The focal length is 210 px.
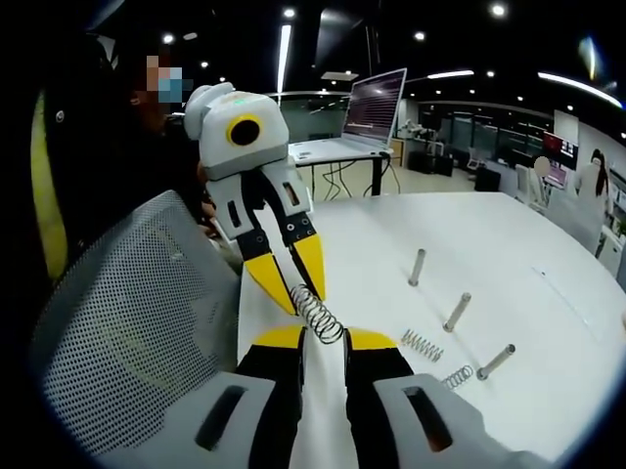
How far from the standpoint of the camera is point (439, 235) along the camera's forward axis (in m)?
0.404

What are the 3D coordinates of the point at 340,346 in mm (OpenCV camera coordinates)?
(22, 119, 205)

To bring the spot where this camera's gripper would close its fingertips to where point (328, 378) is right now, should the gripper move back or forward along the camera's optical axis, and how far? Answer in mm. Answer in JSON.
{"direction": "forward", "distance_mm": 46}

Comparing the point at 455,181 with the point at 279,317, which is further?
the point at 455,181

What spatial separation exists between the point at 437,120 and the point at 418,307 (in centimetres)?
568.9

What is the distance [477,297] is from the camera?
0.241m

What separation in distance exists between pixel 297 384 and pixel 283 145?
16.7 cm

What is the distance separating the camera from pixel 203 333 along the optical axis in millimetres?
192

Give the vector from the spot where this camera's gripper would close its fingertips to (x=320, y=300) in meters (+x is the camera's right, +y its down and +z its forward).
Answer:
(-0.005, -0.018, 0.015)

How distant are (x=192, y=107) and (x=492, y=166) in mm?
4925

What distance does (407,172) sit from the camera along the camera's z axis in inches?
162.96

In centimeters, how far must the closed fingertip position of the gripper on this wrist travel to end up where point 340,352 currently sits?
9.6

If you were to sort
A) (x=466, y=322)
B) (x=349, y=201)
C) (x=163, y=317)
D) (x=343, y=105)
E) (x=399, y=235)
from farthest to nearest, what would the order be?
(x=343, y=105) > (x=349, y=201) > (x=399, y=235) > (x=466, y=322) > (x=163, y=317)

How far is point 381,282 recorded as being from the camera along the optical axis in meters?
0.292

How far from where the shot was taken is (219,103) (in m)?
0.121

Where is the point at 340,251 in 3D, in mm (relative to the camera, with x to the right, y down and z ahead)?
(35, 23, 367)

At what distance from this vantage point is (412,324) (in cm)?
22.2

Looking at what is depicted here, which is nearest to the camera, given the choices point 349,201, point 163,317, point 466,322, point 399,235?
point 163,317

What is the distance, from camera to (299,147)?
619 millimetres

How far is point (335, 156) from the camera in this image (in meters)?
0.465

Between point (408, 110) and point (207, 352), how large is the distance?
609.6 centimetres

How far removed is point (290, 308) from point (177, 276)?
6.15 inches

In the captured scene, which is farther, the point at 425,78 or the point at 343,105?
the point at 343,105

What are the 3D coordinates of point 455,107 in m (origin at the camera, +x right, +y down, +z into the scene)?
(3.416, -3.329, 3.656)

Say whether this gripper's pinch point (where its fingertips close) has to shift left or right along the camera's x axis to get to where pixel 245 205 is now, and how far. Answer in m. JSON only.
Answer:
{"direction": "left", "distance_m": 0.066}

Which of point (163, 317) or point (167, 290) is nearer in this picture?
point (163, 317)

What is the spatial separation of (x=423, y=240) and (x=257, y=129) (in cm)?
37.2
